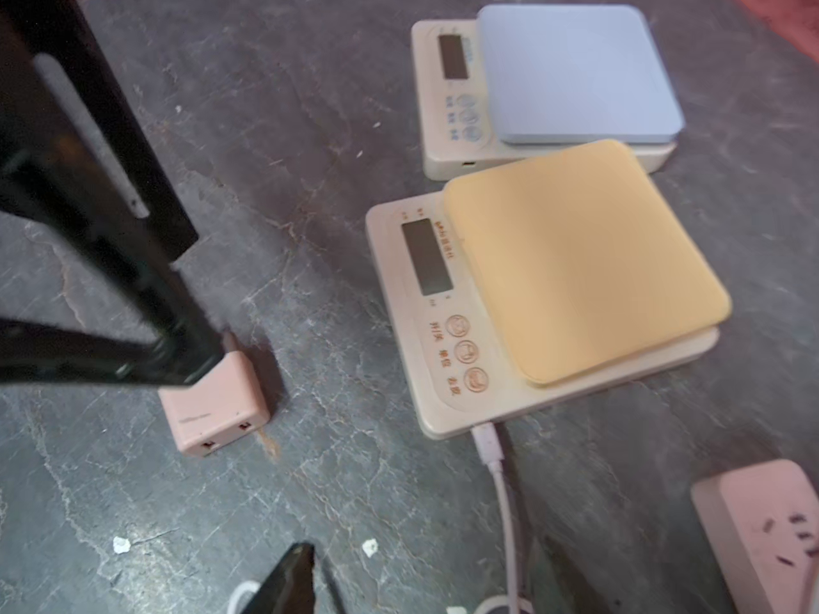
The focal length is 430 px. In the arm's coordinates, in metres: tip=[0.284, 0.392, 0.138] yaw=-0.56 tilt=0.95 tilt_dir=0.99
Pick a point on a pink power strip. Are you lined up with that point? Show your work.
Pink power strip: at (766, 547)
Where the gripper would land, going straight down: (410, 570)
Offset right in the image ≈ 0.155 m
Offset up in the image ≈ 0.010 m
Image right, in the arm's axes = (cos(yaw), sin(yaw)) = (cos(-0.56), sin(-0.56)) = (0.847, -0.531)
Image up, in the arm's axes = (-sin(yaw), cos(yaw)) = (0.531, 0.847)
Move = offset right × image right + offset up × image up = 0.155 × (0.847, -0.531) + 0.010 × (0.531, 0.847) = (0.137, -0.074) m
New position = tip + move = (0.284, 0.392) + (0.137, -0.074) = (0.421, 0.318) m
Length of the move = √(0.137² + (-0.074)²) = 0.156 m
Lined up (within 0.02 m)? 0.156 ≥ 0.02, so no
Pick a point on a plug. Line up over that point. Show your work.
Plug: at (488, 446)
Where the gripper would land, going straight down: (410, 570)
Offset right in the image ≈ 0.037 m
Offset up in the image ≈ 0.050 m
Image right, in the arm's axes = (cos(yaw), sin(yaw)) = (cos(-0.56), sin(-0.56)) = (0.847, -0.531)
Image up, in the arm's axes = (-sin(yaw), cos(yaw)) = (0.531, 0.847)
Move = offset right × image right + offset up × image up = 0.037 × (0.847, -0.531) + 0.050 × (0.531, 0.847) = (0.058, 0.023) m
New position = tip + move = (0.284, 0.392) + (0.058, 0.023) = (0.342, 0.415) m
Length of the move = √(0.058² + 0.023²) = 0.062 m
Lined up before the move (within 0.02 m)? 0.062 ≥ 0.02, so no
